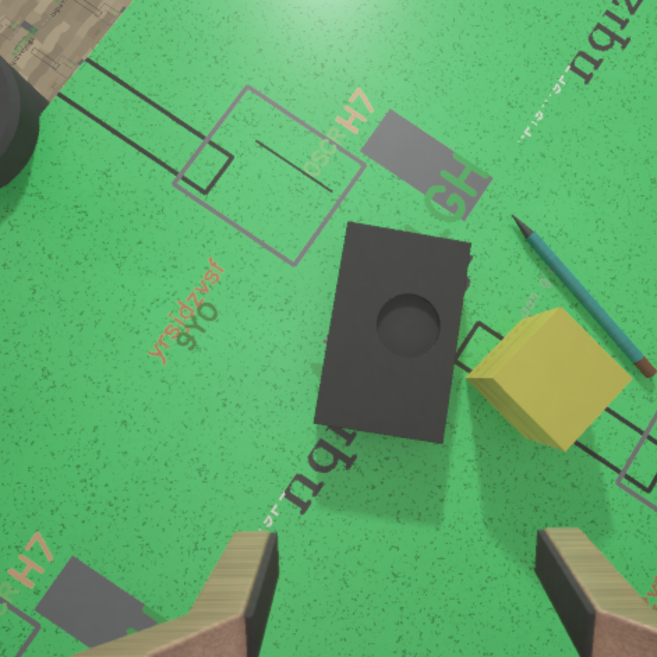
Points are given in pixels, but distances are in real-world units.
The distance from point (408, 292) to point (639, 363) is 14.2 centimetres.
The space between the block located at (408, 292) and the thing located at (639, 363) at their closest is 3.9 centimetres.
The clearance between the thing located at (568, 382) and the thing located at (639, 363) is 2.8 centimetres.
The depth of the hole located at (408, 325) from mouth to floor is 0.4 centimetres.
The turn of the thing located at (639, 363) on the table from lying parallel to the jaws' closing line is 50°.
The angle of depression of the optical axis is 84°.
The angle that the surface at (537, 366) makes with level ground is 0°.
